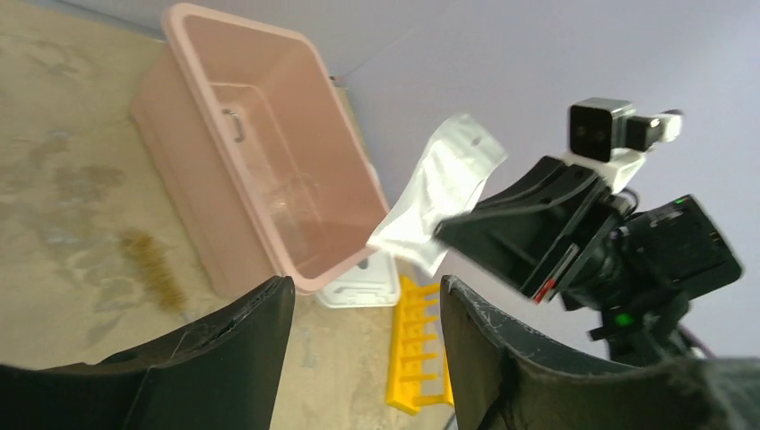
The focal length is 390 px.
### side-to-side offset of the brush from fingertips
I need it in cm.
About 23.8 cm left.

### How far in the gripper's pointing direction does the brush lie beyond the fingertips? I need it in cm.
Around 15.7 cm forward.

